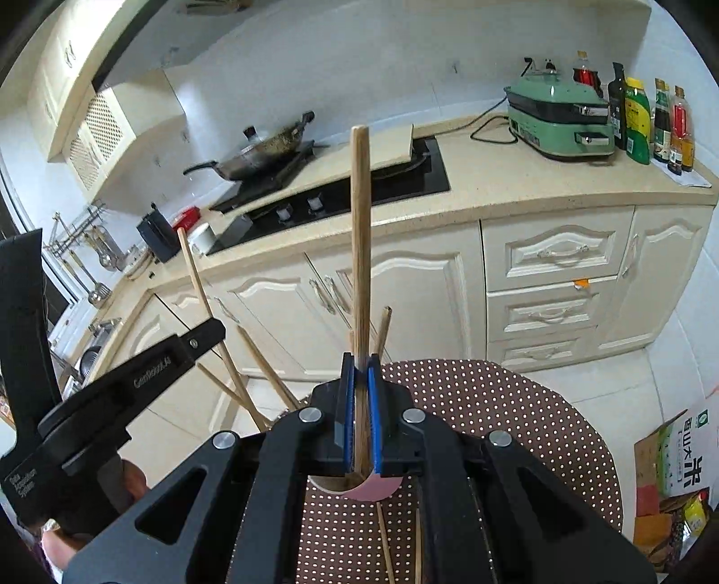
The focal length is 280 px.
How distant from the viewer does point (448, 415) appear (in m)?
0.319

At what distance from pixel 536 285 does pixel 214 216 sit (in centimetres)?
127.7

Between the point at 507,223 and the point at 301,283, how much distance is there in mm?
519

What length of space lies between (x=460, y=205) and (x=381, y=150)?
10.86 inches

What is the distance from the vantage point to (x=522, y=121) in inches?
20.88

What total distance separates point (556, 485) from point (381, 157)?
0.651 metres

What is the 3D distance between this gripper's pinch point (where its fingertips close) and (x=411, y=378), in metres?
0.275

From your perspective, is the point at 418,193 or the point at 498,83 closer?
the point at 418,193

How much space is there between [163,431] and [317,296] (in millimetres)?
909

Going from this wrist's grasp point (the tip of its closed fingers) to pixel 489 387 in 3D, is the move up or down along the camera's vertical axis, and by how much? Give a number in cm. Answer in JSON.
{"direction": "down", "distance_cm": 8.8}

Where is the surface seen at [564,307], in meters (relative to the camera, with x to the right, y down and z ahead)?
(0.564, 0.039, 0.610)

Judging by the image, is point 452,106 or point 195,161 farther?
point 195,161

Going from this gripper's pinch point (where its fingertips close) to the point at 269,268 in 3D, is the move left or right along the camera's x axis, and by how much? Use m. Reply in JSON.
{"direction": "left", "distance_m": 0.237}

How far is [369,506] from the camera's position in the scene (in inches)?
10.46

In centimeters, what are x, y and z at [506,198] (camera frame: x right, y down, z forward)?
(27.6, -17.7, 44.7)

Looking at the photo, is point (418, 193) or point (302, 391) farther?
point (302, 391)

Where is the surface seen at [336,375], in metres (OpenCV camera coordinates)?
(-0.095, 0.347, 1.129)

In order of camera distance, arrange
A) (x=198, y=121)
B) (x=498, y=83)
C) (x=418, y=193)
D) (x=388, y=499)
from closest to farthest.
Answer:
(x=388, y=499) < (x=418, y=193) < (x=498, y=83) < (x=198, y=121)

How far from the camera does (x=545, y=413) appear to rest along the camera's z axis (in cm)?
26.3

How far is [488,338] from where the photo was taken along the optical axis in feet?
2.508

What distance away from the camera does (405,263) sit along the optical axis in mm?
613

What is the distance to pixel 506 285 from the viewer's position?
0.602 metres

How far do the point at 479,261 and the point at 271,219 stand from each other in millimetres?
575

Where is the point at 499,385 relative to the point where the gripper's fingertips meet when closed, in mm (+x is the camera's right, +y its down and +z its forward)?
(184, 86, 189)

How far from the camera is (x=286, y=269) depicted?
2.277ft

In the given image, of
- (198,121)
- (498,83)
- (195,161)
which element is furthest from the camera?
(195,161)

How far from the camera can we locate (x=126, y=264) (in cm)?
113.0
